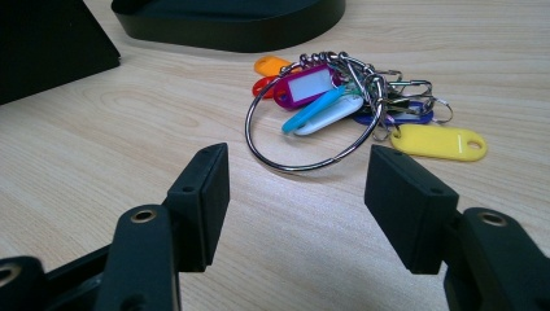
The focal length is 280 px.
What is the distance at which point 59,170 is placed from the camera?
205mm

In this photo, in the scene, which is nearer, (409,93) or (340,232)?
(340,232)

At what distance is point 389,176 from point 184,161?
13.8 centimetres

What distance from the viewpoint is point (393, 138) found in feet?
0.528

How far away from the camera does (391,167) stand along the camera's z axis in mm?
85

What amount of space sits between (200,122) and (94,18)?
16.7cm

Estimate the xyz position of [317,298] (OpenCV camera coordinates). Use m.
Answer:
(0.018, 0.061, 0.119)

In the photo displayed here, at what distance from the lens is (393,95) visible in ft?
0.556

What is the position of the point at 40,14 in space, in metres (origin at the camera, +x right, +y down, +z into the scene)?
(-0.205, -0.123, 0.246)

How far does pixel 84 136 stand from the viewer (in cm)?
22.5

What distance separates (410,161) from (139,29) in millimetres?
331

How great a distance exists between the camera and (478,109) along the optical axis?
0.169 meters

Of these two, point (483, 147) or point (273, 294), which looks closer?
point (273, 294)

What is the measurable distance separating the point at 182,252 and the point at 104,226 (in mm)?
120

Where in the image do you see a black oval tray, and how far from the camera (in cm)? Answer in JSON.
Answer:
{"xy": [227, 33], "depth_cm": 25.4}

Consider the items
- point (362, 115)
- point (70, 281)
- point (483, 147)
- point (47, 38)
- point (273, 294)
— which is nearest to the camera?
point (70, 281)

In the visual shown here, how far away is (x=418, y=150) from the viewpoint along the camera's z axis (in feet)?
0.502

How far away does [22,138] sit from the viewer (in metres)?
0.242
